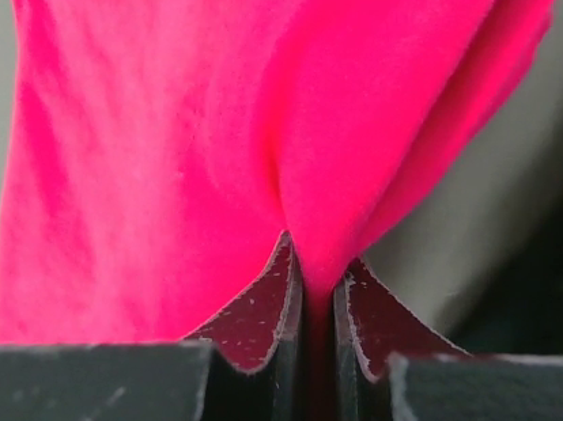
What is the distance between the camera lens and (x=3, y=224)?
272 millimetres

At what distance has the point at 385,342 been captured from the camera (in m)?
0.076

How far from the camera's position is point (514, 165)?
23.6 cm

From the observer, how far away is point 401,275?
0.821ft

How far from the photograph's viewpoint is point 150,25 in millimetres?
222

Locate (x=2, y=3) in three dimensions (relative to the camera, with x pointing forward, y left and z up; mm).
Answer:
(264, 135, 101)

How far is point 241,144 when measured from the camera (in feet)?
0.471

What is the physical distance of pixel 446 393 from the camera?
0.105 ft

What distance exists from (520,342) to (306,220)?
0.143 meters

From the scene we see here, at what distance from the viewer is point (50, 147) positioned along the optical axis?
0.254 m

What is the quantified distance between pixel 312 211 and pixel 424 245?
0.147 m

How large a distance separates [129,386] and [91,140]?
22.6cm

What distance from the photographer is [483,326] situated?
227mm

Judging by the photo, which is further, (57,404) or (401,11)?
(401,11)

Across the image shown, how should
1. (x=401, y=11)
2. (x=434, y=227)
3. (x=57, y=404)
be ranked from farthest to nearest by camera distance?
(x=434, y=227)
(x=401, y=11)
(x=57, y=404)

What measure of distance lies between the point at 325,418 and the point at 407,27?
0.259 feet

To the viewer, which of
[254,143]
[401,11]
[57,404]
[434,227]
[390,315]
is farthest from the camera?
[434,227]

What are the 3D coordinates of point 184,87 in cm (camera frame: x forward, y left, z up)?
(20.3, 3.7, 4.7)

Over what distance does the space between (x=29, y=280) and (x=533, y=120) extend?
0.246 m

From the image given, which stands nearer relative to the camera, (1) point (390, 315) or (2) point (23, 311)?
(1) point (390, 315)

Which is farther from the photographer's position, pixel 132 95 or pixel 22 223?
pixel 22 223

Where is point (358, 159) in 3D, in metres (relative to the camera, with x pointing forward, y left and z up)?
(0.110, -0.016, 0.011)

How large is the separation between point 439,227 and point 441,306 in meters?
0.037
